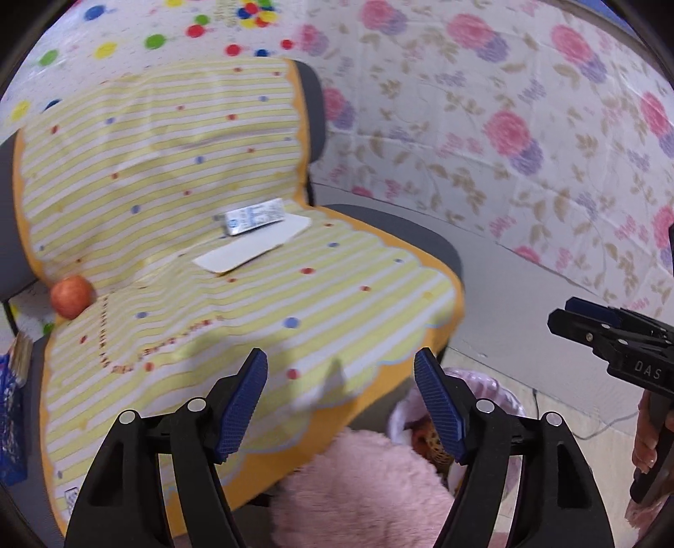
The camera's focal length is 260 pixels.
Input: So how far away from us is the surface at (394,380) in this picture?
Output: ~25 centimetres
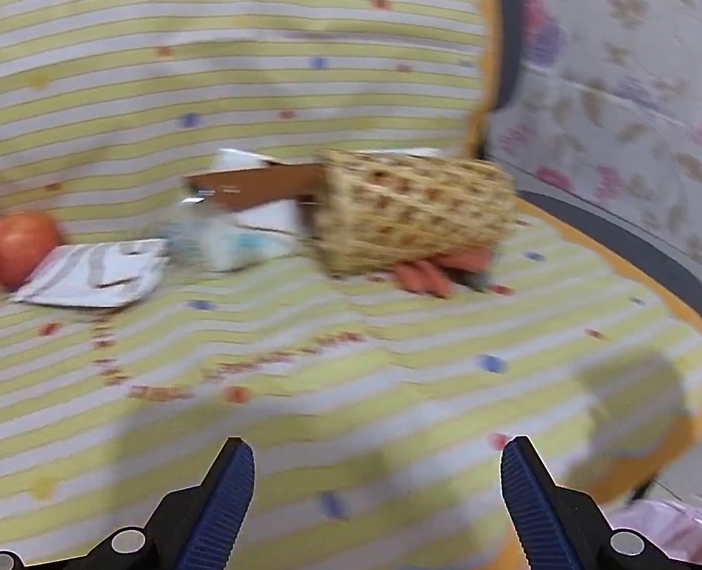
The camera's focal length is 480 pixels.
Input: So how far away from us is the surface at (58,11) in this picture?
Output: ~28 centimetres
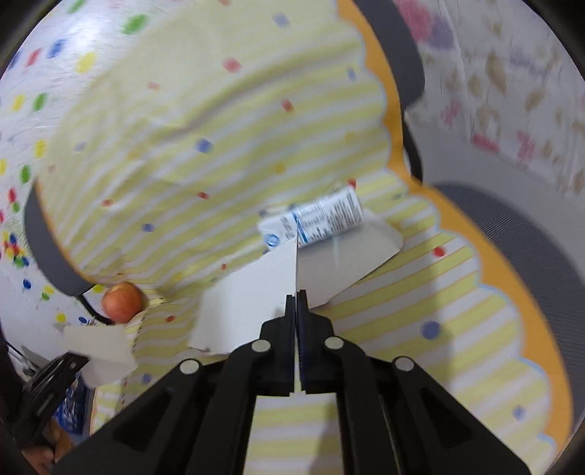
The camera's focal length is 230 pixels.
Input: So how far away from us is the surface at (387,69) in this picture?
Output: ~17 centimetres
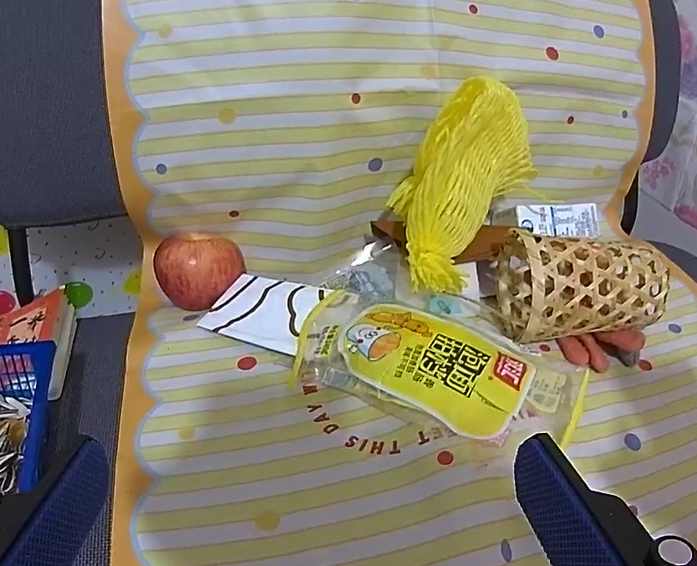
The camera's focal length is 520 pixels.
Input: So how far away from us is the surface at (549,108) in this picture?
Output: ~49 centimetres
